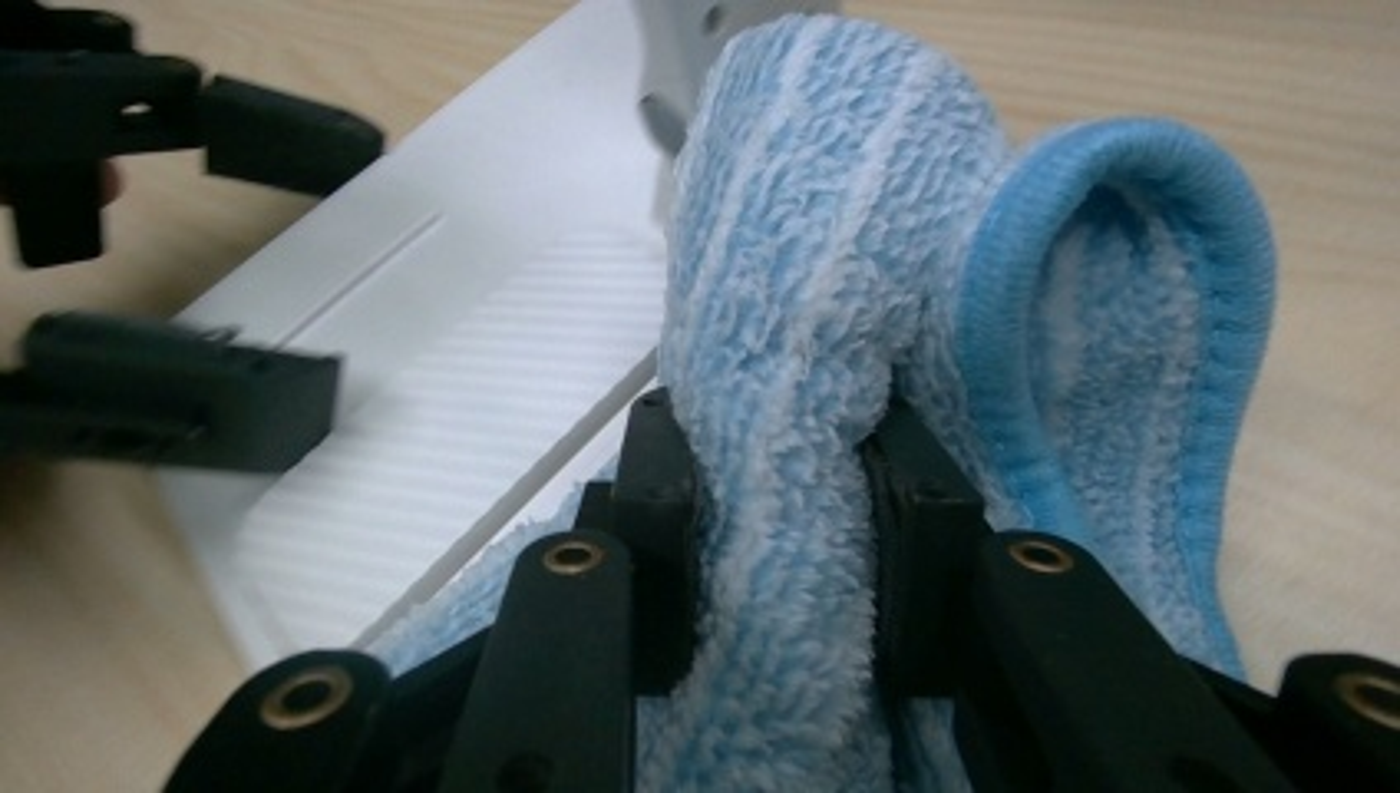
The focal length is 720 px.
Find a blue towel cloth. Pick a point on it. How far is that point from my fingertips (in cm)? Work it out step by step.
Where the fingertips would meet: at (755, 451), depth ≈ 11.2 cm
Blue towel cloth: at (1028, 289), depth ≈ 7.9 cm
Ahead = object depth - fingertip depth = 7.9 - 11.2 = -3.3 cm
Right of the fingertips ≈ 2.7 cm
Down from the fingertips ≈ -2.0 cm
Distance = √(ahead² + right² + down²) = √((-3.3)² + 2.7² + (-2.0)²) = 4.7 cm
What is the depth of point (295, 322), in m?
0.155
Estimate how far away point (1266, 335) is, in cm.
8.4
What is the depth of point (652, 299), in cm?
13.0
